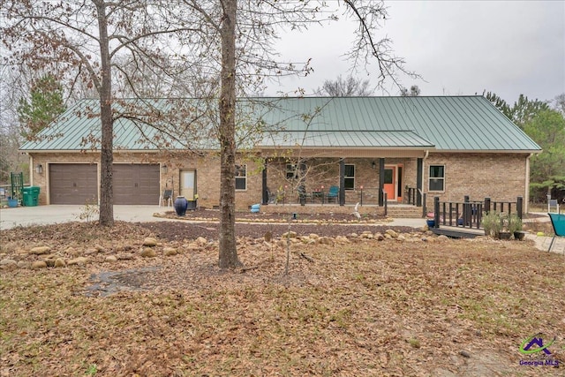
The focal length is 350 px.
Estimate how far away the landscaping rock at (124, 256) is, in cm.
666.0
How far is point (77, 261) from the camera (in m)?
6.25
